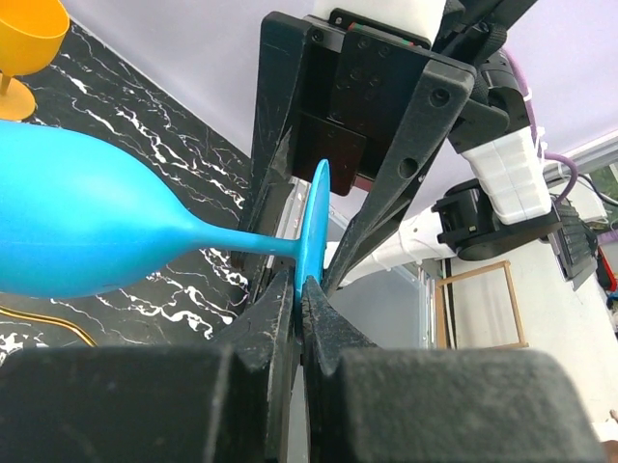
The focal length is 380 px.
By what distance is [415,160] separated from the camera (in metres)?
0.174

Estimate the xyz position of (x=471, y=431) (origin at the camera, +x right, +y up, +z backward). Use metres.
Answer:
(0.013, -0.015, -0.029)

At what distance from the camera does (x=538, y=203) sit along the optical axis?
410 millimetres

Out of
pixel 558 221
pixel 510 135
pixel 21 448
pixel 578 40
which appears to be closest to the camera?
pixel 21 448

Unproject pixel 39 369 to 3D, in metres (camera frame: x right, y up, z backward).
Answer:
(-0.023, -0.012, -0.032)

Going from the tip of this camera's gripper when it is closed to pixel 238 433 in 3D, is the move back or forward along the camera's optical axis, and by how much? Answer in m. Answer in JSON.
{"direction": "back", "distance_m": 0.102}

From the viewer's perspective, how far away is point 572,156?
695mm

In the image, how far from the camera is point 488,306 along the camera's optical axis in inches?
102.25

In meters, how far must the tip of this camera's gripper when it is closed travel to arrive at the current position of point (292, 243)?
0.016

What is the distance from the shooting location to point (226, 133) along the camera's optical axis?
0.773 m

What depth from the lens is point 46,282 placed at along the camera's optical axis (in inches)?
5.70

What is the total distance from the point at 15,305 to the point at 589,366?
8.094 ft

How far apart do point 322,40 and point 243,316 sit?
139mm

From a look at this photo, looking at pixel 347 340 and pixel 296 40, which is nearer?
pixel 347 340

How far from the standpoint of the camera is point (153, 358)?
33 mm

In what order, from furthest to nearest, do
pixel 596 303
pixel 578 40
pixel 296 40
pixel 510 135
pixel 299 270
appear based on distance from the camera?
1. pixel 596 303
2. pixel 578 40
3. pixel 510 135
4. pixel 296 40
5. pixel 299 270

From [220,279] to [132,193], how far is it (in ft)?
1.638

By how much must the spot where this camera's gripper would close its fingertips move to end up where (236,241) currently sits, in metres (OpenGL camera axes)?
(-0.026, 0.016, -0.009)

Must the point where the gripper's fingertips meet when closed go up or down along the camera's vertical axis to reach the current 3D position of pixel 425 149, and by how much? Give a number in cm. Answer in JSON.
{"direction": "up", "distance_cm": 5.7}

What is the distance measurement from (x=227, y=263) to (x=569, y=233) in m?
0.708

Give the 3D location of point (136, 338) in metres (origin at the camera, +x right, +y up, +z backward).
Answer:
(-0.225, -0.142, -0.512)

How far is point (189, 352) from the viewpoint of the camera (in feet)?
0.110

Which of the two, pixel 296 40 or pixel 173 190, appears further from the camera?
pixel 173 190

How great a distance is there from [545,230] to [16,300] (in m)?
0.620

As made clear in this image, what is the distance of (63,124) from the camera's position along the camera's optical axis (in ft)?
1.810

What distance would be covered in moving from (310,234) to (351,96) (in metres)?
0.083

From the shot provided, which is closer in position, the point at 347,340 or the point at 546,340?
the point at 347,340
